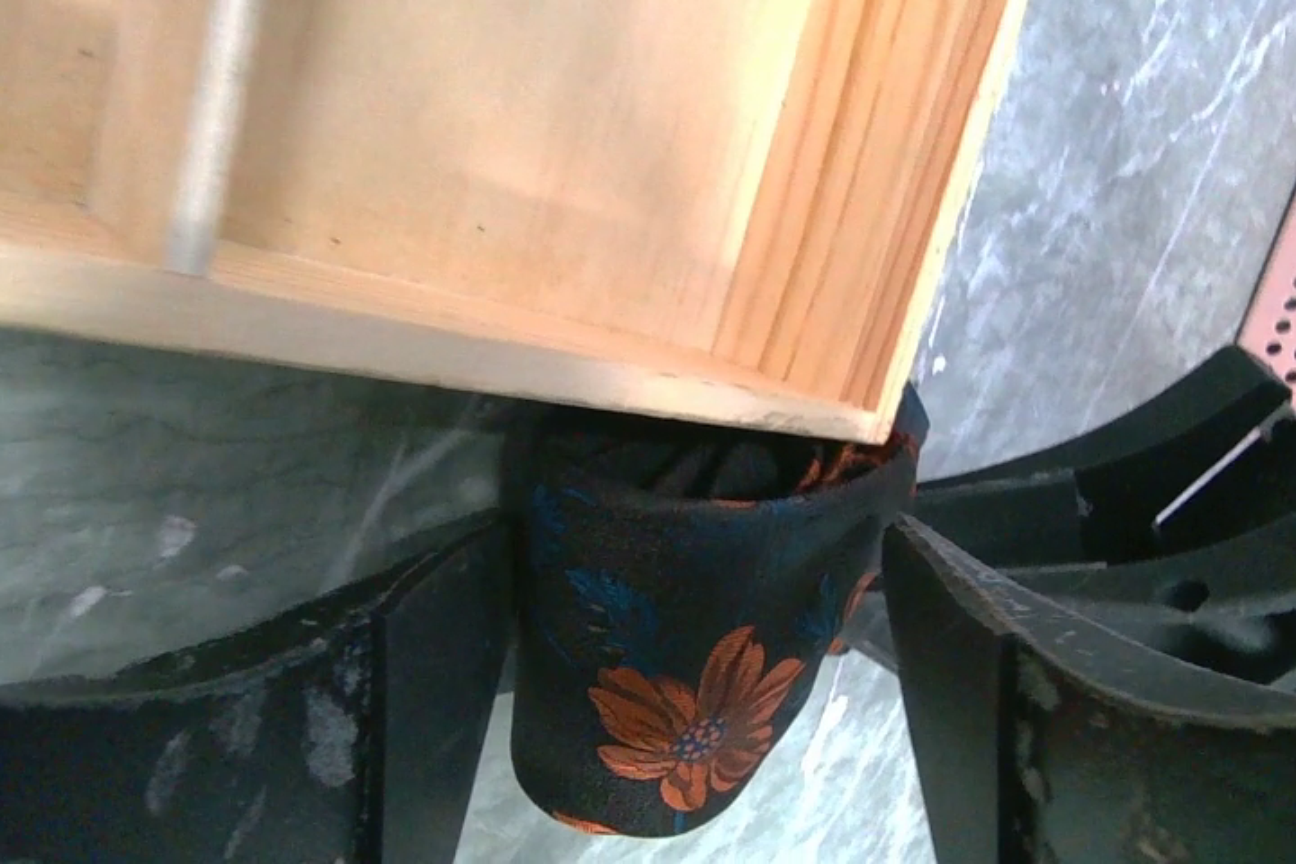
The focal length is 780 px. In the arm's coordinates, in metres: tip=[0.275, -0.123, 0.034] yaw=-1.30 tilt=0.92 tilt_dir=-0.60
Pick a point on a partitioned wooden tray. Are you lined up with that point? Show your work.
Partitioned wooden tray: pixel (585, 202)
Spot straight below the gripper: (609, 485)
Gap right in the picture ≈ -0.006 m
Gap up in the picture ≈ 0.059 m
Picture right, in the arm's axes = (cos(yaw), sin(yaw)) = (cos(-1.30), sin(-1.30)) = (0.267, -0.964)
Picture up, in the arm's axes = (-sin(yaw), cos(yaw)) = (0.964, 0.267)
Move = gap right * picture right + gap up * picture up = -0.006 * (0.267, -0.964) + 0.059 * (0.964, 0.267) = (0.055, 0.022) m
New position = tip + move = (0.275, -0.123) + (0.055, 0.022) = (0.330, -0.101) m
Length of the move = sqrt(0.055^2 + 0.022^2) = 0.059 m
Lined up (within 0.02 m)? 0.059 >= 0.02, so no
